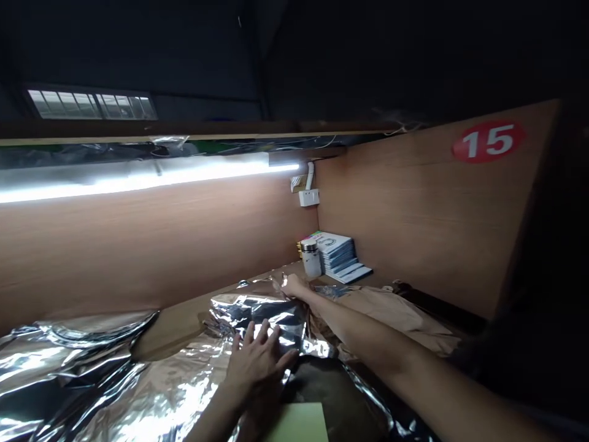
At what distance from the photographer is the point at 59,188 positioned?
1.039 feet

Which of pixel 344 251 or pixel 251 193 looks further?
pixel 344 251

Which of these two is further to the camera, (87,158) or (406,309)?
(406,309)

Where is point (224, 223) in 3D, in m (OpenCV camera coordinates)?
(-0.250, 0.013, 0.662)

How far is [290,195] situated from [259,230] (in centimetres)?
23.2

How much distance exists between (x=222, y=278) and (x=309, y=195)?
0.568 meters

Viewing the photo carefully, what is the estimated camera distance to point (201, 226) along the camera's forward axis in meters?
0.624

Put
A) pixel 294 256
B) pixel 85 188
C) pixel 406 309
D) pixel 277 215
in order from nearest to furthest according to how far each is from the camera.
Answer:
pixel 85 188, pixel 406 309, pixel 277 215, pixel 294 256

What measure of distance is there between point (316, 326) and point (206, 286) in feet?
1.375

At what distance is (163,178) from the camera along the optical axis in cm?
39.3

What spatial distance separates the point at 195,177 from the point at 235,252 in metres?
0.414

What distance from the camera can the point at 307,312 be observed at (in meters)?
0.559

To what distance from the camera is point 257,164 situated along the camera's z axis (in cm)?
50.0

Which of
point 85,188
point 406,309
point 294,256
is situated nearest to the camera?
point 85,188

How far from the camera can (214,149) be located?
0.516 m

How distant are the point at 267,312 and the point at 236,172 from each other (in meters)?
0.512

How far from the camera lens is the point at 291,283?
55.6 cm

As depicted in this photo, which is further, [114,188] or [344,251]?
[344,251]

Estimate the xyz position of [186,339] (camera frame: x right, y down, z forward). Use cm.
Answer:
(-30.2, 43.7, 50.7)

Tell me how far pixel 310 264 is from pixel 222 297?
349 millimetres

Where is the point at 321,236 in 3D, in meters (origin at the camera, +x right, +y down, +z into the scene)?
(0.113, 0.087, 0.867)

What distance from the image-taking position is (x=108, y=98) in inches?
71.44

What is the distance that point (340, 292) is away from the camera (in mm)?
697
